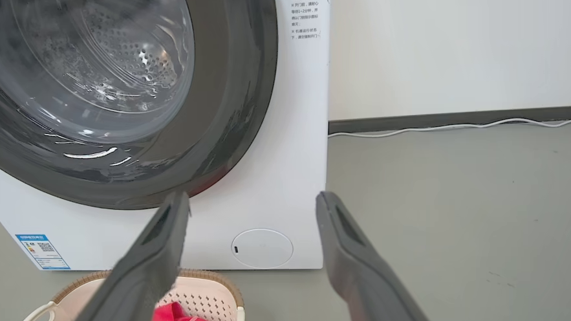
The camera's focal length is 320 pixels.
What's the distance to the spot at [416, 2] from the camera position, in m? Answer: Estimated at 0.783 m.
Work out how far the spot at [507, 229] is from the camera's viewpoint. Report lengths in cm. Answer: Depth: 67.7 cm.
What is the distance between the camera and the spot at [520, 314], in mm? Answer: About 542 mm.
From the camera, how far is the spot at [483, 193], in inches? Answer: Approximately 29.8 in.
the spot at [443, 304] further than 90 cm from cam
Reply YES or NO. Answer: NO
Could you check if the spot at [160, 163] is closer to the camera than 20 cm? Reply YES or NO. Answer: NO
